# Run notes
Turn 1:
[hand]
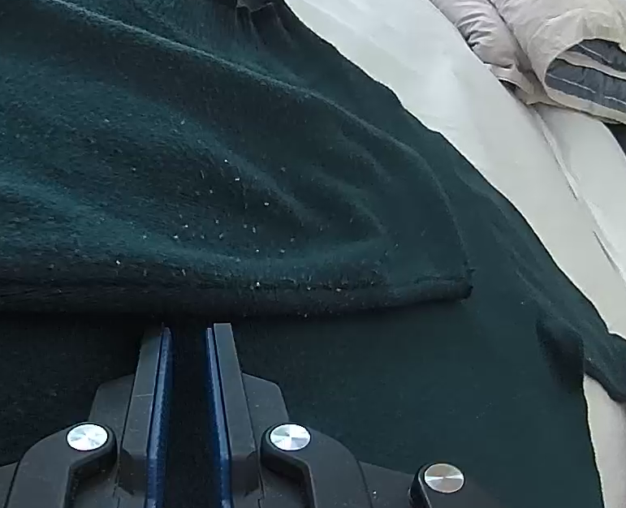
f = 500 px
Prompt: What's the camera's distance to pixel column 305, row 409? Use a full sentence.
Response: The range from the camera to pixel column 305, row 409 is 6.0 inches.

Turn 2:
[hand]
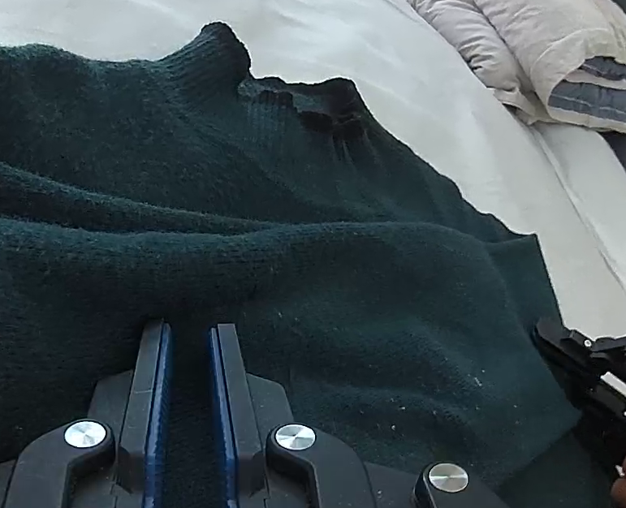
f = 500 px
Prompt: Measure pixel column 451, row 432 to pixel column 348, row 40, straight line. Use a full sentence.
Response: distance from pixel column 451, row 432 to pixel column 348, row 40 is roughly 13.4 inches

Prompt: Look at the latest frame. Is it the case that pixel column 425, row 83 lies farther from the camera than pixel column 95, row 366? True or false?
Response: True

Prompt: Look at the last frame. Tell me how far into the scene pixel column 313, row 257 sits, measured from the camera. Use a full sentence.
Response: The depth of pixel column 313, row 257 is 6.6 inches.

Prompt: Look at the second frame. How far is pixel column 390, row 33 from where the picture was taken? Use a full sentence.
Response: The camera depth at pixel column 390, row 33 is 22.1 inches.

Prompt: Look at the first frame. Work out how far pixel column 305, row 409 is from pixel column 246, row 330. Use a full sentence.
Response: A string stretched from pixel column 305, row 409 to pixel column 246, row 330 would measure 1.3 inches.

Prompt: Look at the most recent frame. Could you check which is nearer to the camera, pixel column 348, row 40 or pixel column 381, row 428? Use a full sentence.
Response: Out of pixel column 348, row 40 and pixel column 381, row 428, closest to the camera is pixel column 381, row 428.

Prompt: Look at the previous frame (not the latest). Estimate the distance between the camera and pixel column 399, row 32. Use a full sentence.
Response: Pixel column 399, row 32 has a depth from the camera of 20.7 inches.

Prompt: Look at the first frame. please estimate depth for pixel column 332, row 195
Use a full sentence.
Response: Pixel column 332, row 195 lies at roughly 8.5 inches from the camera.

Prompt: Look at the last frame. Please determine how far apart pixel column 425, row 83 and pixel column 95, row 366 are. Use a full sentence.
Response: Taking depth into account, pixel column 425, row 83 and pixel column 95, row 366 are 19.3 inches apart.

